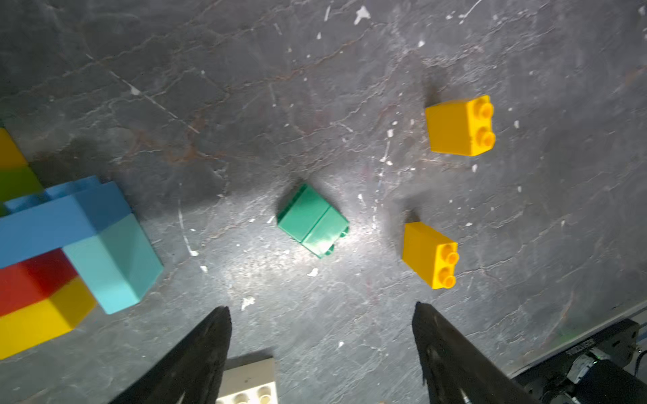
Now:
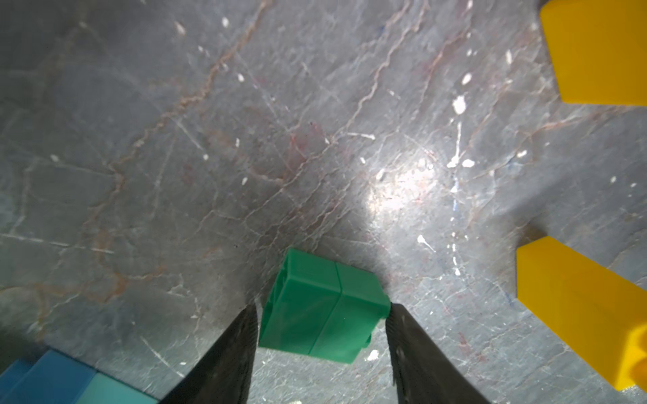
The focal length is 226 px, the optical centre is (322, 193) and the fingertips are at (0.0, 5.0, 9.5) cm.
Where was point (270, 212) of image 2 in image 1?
[292, 147]
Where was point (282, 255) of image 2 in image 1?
[287, 175]
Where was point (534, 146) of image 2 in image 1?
[418, 167]
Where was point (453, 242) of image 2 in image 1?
[375, 206]
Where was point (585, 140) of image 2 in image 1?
[439, 174]
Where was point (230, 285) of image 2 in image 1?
[251, 182]
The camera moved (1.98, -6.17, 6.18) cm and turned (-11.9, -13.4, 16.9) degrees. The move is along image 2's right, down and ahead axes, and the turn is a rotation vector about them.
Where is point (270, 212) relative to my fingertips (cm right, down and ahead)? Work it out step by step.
Same point in image 1: (292, 147)
Lens distortion: small
With the camera's turn undone = (292, 147) rotated by (11.9, 13.4, -16.9) degrees = (324, 100)
Disparity in y = 100 - 212 = -112 px
Pixels from centre = 100 - 193 = -93 px
Depth = (focal length × move down - pixels from centre × move ahead) / disparity = (226 × (-6.17) - (-93) × 6.18) / (-112) = (-1394.42 - (-574.74)) / (-112) = -819.68 / (-112) = 7.3 cm
Right of the camera = (x - centre x) × depth / focal length = (270 - 322) × 7.3 / 226 = -1.7 cm
Down from the camera = (y - centre y) × depth / focal length = (212 - 193) × 7.3 / 226 = 0.6 cm
Offset = (right, down, depth) - fingertips = (-1.7, 0.6, 7.3) - (0.0, 5.0, 9.5) = (-1.7, -4.4, -2.2) cm
Between the fingers? no
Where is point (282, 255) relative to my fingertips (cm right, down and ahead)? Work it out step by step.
Same point in image 1: (287, 175)
Lens distortion: small
With the camera's turn undone = (287, 175) rotated by (11.9, 13.4, -16.9) degrees = (328, 131)
Disparity in y = 131 - 255 = -124 px
Pixels from centre = 131 - 193 = -62 px
Depth = (focal length × move down - pixels from centre × move ahead) / disparity = (226 × (-6.17) - (-62) × 6.18) / (-124) = (-1394.42 - (-383.16)) / (-124) = -1011.26 / (-124) = 8.2 cm
Right of the camera = (x - centre x) × depth / focal length = (282 - 322) × 8.2 / 226 = -1.5 cm
Down from the camera = (y - centre y) × depth / focal length = (255 - 193) × 8.2 / 226 = 2.2 cm
Offset = (right, down, depth) - fingertips = (-1.5, 2.2, 8.2) - (0.0, 5.0, 9.5) = (-1.5, -2.8, -1.3) cm
Between the fingers? no
